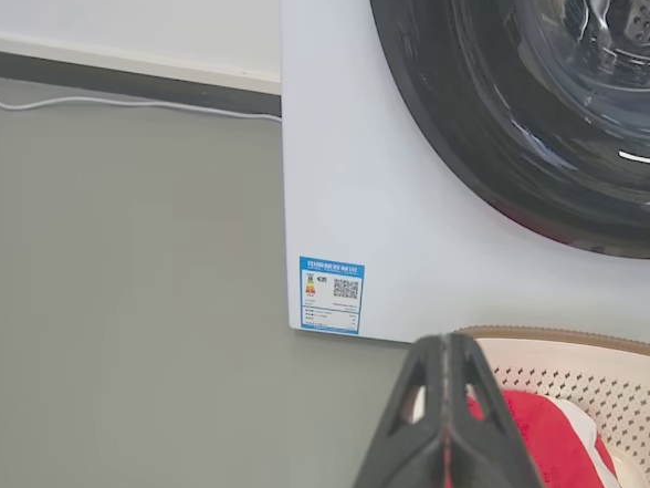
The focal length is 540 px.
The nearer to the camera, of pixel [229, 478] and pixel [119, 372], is pixel [229, 478].
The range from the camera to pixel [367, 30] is 40 cm.
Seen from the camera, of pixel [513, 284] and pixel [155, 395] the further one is pixel [155, 395].
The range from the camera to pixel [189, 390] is 62 cm.
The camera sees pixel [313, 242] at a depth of 55 cm.
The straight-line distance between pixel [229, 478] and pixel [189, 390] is 12 cm.
